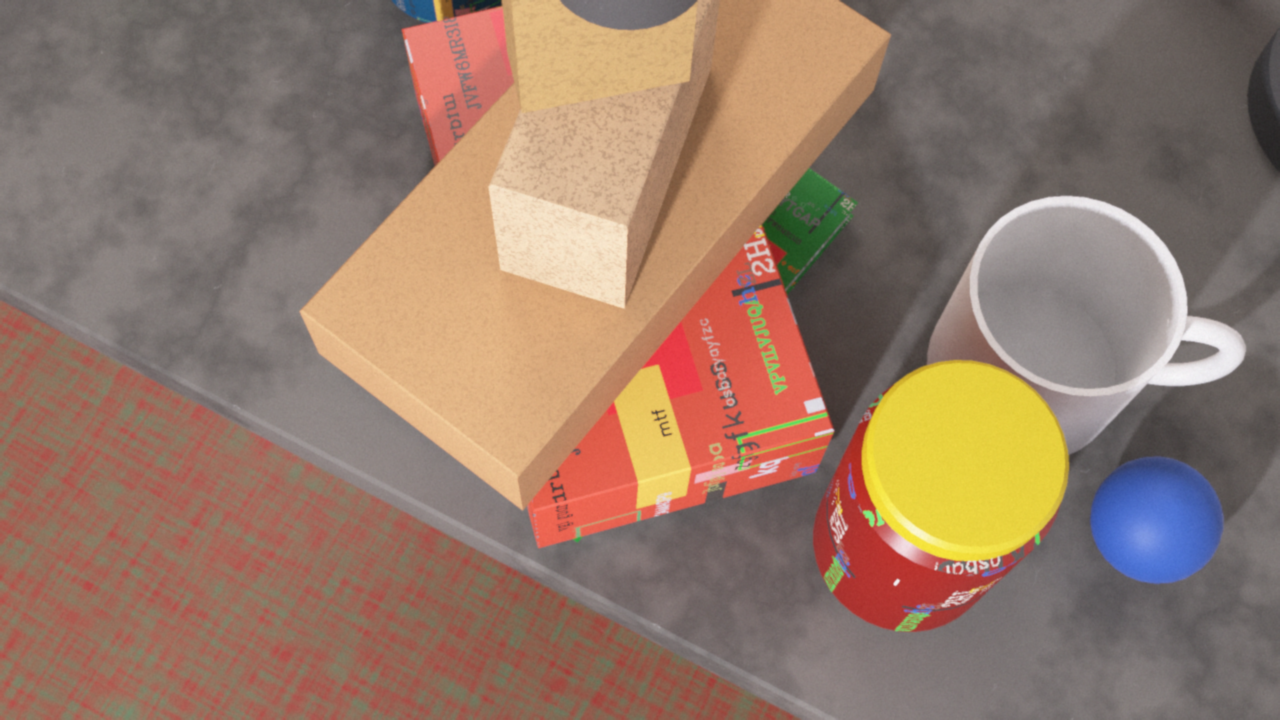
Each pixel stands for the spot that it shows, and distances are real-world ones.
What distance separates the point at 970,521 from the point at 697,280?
14.6 centimetres

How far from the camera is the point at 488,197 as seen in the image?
60.5 cm

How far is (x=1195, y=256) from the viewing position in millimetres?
736

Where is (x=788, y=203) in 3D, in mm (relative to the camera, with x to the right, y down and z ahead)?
(70, -73, 724)

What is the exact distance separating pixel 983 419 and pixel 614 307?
5.65 inches

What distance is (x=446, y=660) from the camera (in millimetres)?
1525

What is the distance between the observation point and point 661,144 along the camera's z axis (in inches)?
21.41

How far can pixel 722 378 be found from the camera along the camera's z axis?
2.062ft

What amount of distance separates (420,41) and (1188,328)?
35.1 centimetres

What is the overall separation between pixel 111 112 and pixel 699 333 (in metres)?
0.322

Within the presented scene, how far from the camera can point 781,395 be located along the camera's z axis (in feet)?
2.056

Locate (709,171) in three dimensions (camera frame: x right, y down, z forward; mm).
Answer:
(27, -75, 611)

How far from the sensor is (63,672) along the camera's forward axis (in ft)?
4.961

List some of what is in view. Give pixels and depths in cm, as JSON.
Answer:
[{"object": "ball", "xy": [1156, 520], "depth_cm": 63.5}]

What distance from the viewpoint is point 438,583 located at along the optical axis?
1553 millimetres

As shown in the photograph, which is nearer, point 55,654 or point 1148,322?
point 1148,322

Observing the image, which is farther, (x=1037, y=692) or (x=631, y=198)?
(x=1037, y=692)

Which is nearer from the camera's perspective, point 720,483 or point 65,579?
point 720,483
